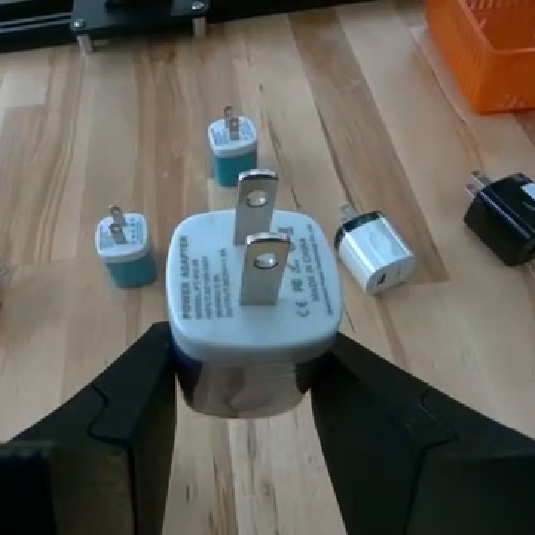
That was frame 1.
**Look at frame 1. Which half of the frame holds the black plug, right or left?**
right

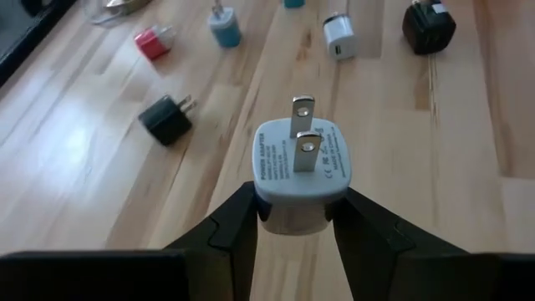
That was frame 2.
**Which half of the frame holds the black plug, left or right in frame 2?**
left

